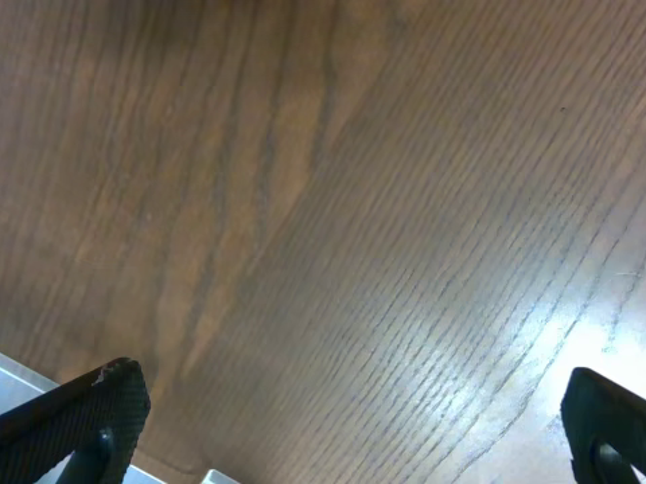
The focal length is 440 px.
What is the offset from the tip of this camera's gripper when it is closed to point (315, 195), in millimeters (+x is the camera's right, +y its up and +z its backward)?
(-9, 57, -119)

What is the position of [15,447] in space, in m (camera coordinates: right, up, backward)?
(-0.043, -0.029, -0.064)

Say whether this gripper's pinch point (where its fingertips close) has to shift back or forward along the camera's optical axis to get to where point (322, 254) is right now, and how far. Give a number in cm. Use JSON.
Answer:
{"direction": "forward", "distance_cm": 12.7}

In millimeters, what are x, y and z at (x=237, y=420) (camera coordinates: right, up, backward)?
(-49, -103, -255)

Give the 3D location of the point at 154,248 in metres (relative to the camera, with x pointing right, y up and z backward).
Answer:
(-0.089, -0.003, -0.236)

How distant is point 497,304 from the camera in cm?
21.3

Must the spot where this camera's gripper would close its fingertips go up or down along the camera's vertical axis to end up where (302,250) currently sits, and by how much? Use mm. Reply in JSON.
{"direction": "up", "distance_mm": 30}

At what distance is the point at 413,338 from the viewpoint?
8.84 inches

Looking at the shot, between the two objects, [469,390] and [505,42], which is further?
[469,390]

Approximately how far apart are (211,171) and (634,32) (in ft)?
0.651

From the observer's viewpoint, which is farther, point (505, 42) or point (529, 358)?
point (529, 358)

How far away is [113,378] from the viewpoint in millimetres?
87

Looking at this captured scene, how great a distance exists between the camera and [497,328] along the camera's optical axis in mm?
216

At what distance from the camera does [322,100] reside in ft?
0.664

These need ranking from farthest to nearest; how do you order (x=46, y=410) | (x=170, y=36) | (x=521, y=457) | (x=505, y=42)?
(x=521, y=457)
(x=170, y=36)
(x=505, y=42)
(x=46, y=410)

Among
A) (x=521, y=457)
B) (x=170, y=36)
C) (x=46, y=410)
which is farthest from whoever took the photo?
(x=521, y=457)

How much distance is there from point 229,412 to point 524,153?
210 millimetres

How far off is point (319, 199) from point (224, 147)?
0.174ft

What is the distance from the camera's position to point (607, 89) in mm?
181

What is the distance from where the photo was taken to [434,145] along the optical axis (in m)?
0.199

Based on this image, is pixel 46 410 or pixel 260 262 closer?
pixel 46 410

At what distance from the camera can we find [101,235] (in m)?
0.239

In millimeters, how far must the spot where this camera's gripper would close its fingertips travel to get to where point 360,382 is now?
148

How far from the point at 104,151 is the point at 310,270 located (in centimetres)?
12.1

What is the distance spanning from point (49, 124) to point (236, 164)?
100mm

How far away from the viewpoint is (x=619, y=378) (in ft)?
0.696

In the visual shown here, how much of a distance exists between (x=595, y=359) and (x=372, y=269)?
122 mm
